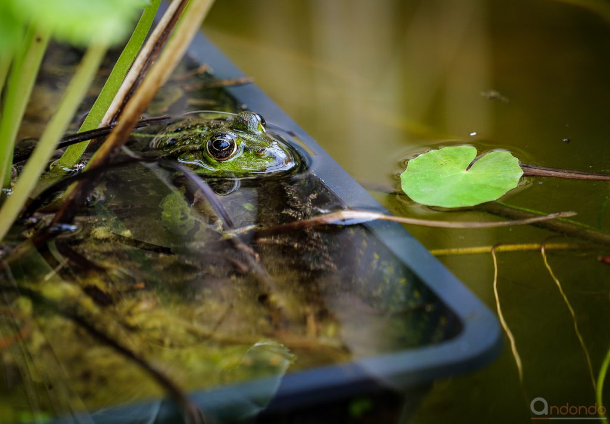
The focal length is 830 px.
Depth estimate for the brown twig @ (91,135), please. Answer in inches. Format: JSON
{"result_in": 9.7}
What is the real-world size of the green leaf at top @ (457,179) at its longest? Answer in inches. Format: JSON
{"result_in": 1.5}
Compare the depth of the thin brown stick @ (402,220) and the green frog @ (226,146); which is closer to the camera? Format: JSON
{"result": "thin brown stick"}
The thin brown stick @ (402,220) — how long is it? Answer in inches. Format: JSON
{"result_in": 3.7}
